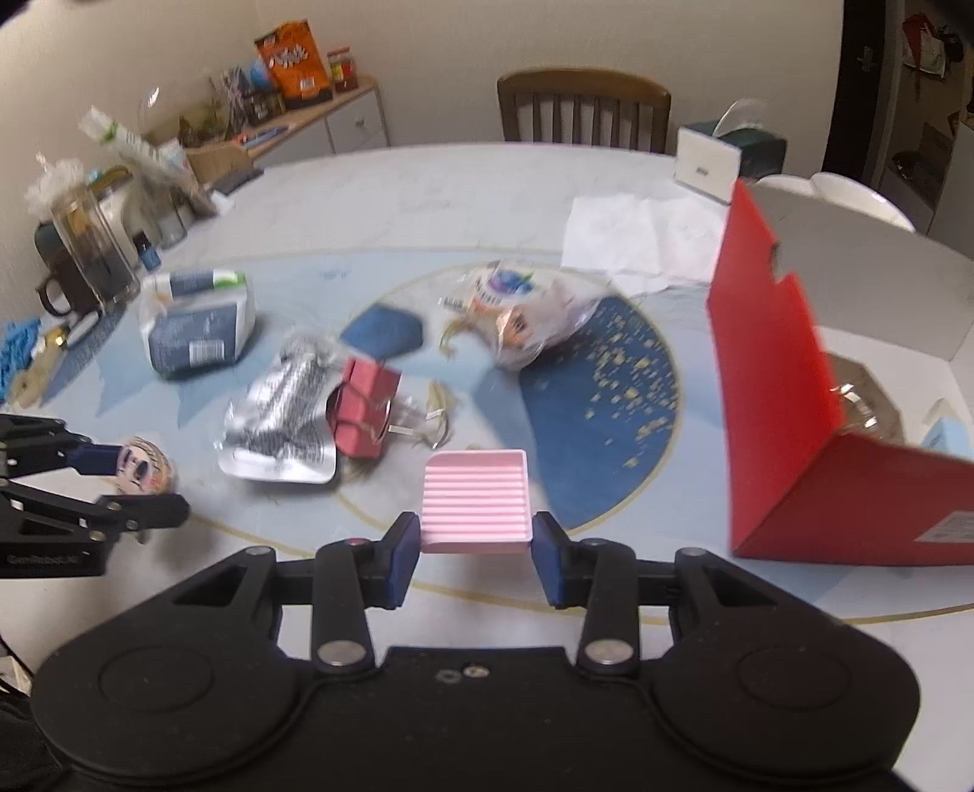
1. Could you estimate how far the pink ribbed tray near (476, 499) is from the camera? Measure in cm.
16 centimeters
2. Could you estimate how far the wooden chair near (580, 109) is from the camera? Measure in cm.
98 centimeters
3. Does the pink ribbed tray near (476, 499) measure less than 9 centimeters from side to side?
yes
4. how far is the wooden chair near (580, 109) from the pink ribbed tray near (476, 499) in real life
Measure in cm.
121 centimeters
